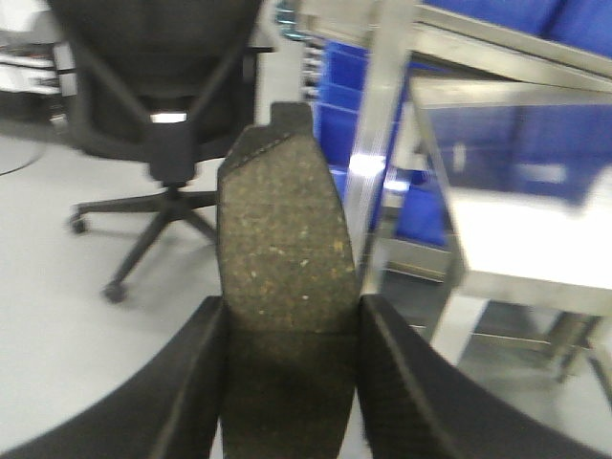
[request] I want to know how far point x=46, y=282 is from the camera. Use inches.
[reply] Roughly 55.6 inches from the viewpoint.
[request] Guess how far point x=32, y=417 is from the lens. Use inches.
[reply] 43.3 inches, roughly.
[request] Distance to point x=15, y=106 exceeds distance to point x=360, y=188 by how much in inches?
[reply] That's about 40.8 inches.
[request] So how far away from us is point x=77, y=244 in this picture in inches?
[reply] About 61.0 inches from the camera.
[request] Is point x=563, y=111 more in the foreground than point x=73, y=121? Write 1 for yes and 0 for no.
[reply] 1
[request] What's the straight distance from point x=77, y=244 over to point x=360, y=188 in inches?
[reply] Estimated: 39.7 inches.
